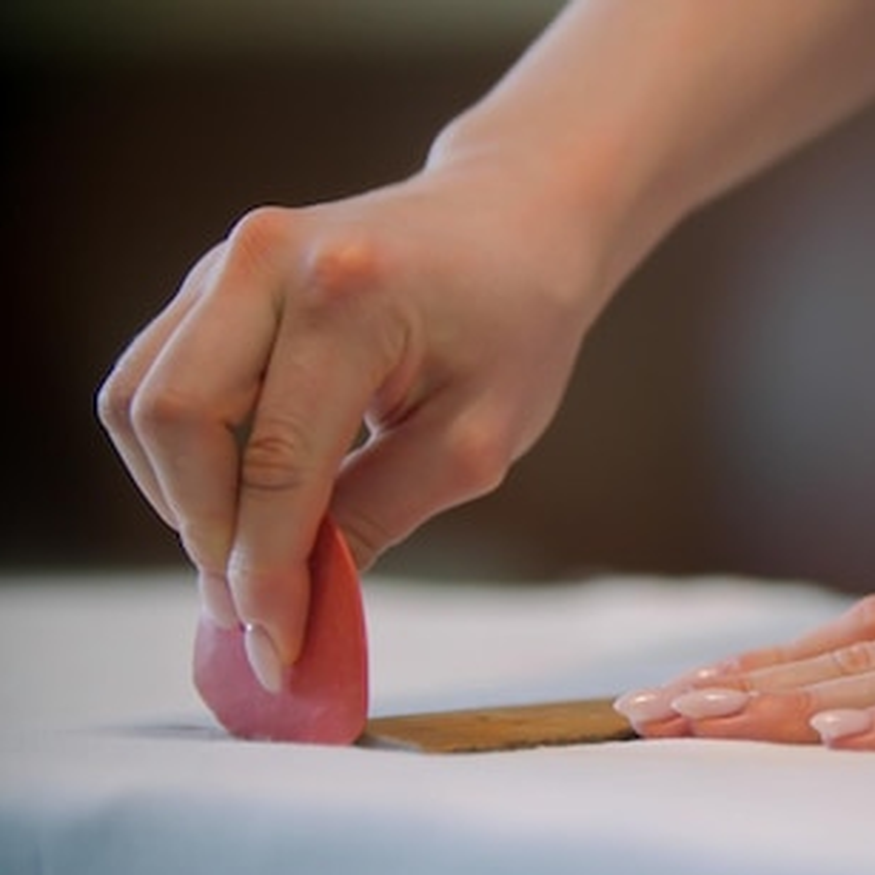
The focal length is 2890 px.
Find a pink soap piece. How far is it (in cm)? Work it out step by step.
Location: (312, 676)
Edge pixels: (240, 736), (357, 574)
Apparent size = √((357 − 240)² + (736 − 574)²) = 200 px
Real size ≈ 4.0 cm
Depth = focal length × real size ÷ apparent size = 2890 × 4.0 ÷ 200 = 57.8 cm
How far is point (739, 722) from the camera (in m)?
0.569
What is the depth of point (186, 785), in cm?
51.3
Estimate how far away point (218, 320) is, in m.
0.559
